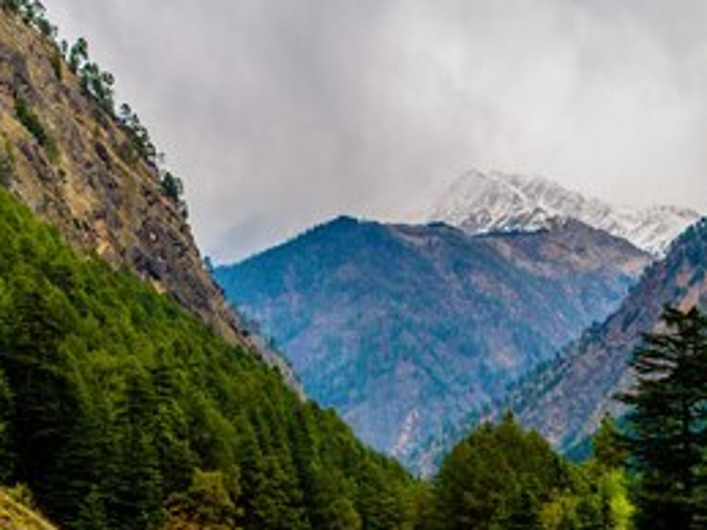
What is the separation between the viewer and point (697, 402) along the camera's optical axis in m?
48.0

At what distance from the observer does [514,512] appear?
64181 mm

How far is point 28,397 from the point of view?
81.1 metres

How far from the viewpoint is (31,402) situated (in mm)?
80761

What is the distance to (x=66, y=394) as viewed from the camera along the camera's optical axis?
265ft

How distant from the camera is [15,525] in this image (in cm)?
6147

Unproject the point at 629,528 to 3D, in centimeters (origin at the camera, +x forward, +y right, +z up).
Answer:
(4954, 1473, -1412)

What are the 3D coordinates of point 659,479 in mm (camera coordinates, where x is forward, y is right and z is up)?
(47160, 15580, -10933)

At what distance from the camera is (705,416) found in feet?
156

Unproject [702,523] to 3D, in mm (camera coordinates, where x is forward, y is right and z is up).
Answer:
(42088, 16046, -11873)

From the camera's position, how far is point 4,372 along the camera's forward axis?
81553mm

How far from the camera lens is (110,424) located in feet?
259
